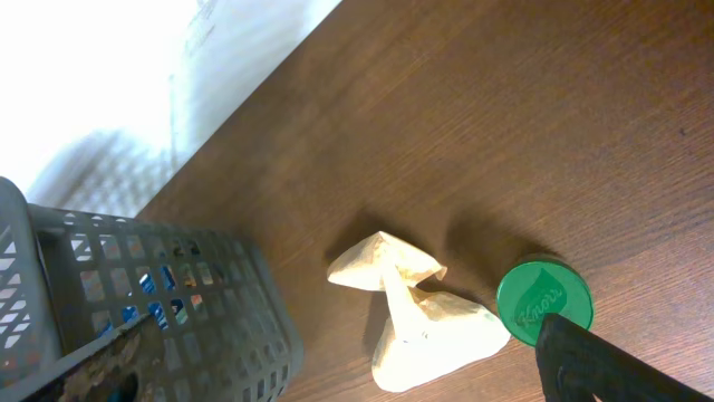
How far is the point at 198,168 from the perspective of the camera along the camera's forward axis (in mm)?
585

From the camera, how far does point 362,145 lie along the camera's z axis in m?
0.444

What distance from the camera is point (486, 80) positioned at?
0.377m

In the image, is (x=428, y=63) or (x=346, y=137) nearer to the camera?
(x=428, y=63)

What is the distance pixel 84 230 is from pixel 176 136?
10.57 inches

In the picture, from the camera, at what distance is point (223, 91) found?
506 millimetres

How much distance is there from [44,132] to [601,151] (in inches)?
23.62

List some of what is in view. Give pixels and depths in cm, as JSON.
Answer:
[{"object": "jar", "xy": [544, 300], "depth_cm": 26.7}, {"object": "pouch", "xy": [418, 324], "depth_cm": 33.1}]

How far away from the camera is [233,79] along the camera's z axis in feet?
1.633

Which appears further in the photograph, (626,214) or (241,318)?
(241,318)

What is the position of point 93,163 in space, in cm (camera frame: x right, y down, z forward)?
(-36.5, -5.0, 50.2)

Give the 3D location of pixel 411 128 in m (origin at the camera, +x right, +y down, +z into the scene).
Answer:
(0.066, -0.081, 0.415)

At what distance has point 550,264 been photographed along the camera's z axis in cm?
26.7

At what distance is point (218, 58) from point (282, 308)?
1.089 feet

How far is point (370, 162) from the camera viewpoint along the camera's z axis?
437 millimetres

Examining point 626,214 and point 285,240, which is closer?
point 626,214

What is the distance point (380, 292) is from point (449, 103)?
0.226 metres

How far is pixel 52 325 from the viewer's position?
0.233 meters
